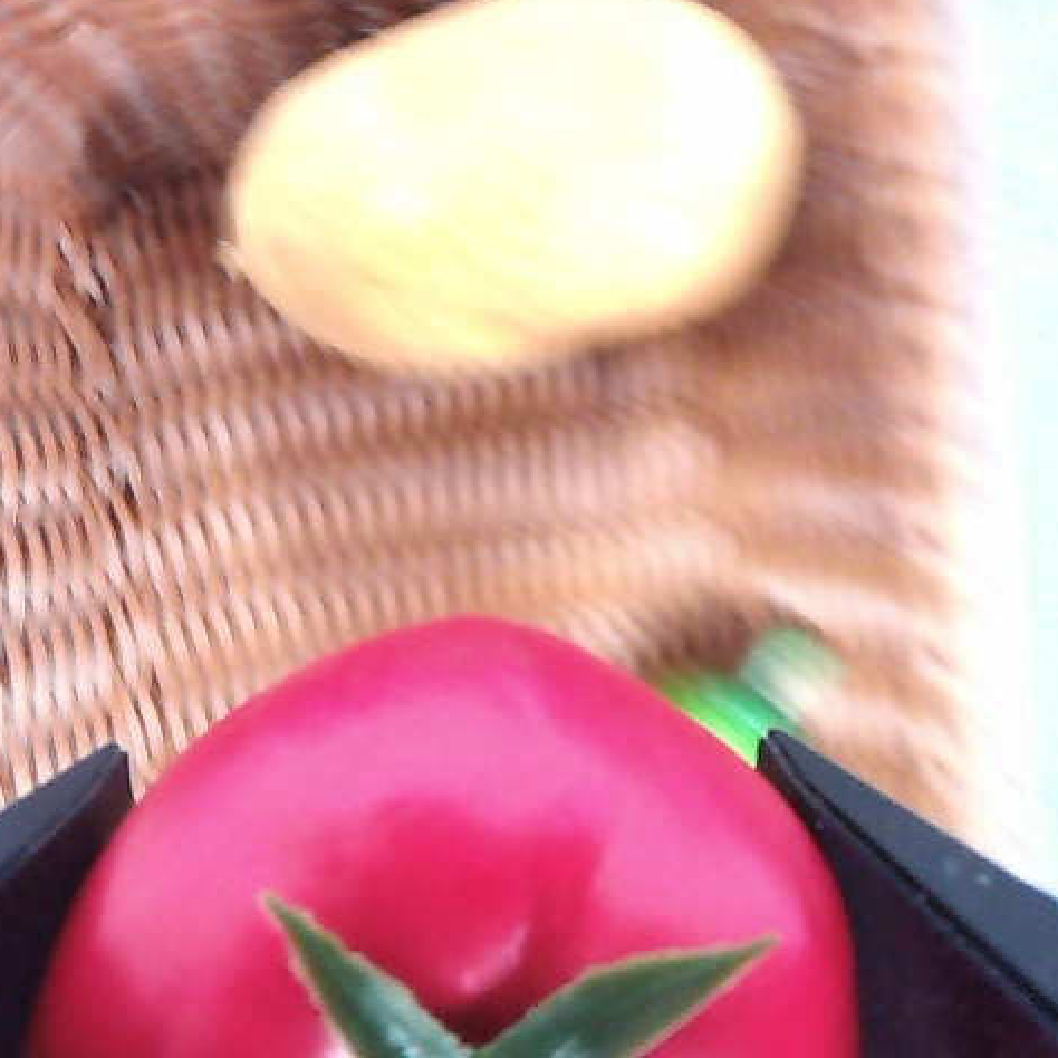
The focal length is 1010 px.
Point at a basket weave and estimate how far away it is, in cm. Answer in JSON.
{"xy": [52, 545], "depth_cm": 21.2}
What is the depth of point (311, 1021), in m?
0.076
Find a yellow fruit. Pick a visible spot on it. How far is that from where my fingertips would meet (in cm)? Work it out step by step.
Where the fingertips would meet: at (455, 766), depth ≈ 12.3 cm
Yellow fruit: at (514, 170), depth ≈ 15.5 cm
Ahead = object depth - fingertip depth = 15.5 - 12.3 = 3.2 cm
Right of the fingertips ≈ 0.9 cm
Down from the fingertips ≈ -8.3 cm
Total distance = sqrt(ahead^2 + right^2 + down^2) = sqrt(3.2^2 + 0.9^2 + (-8.3)^2) = 8.9 cm
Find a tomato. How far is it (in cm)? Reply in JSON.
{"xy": [454, 858], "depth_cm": 8.0}
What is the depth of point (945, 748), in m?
0.174
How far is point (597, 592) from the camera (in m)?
0.229
